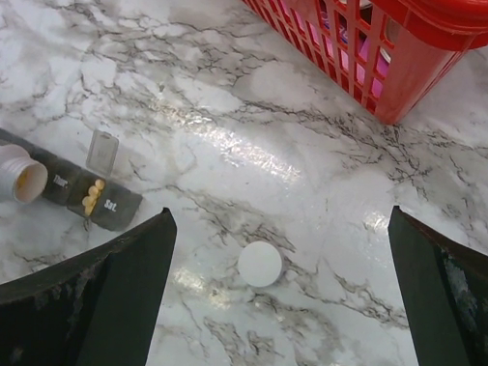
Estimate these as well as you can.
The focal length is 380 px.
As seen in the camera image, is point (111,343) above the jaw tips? Nope.
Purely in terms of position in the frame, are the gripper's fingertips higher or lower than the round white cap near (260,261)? Higher.
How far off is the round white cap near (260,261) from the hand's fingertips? Around 18.6 centimetres.
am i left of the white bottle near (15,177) Nope.
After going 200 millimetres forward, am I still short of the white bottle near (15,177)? Nope.
